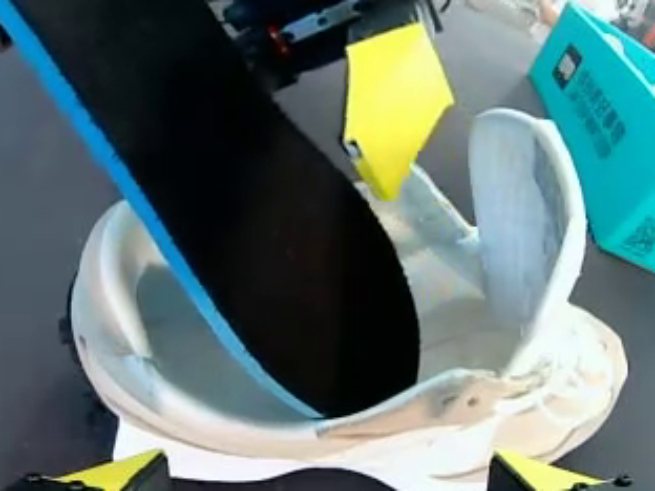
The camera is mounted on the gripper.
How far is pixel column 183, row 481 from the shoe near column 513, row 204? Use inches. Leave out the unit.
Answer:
7.3
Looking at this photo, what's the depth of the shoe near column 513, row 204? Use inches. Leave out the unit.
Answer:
6.0
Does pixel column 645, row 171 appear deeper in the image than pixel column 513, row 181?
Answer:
yes
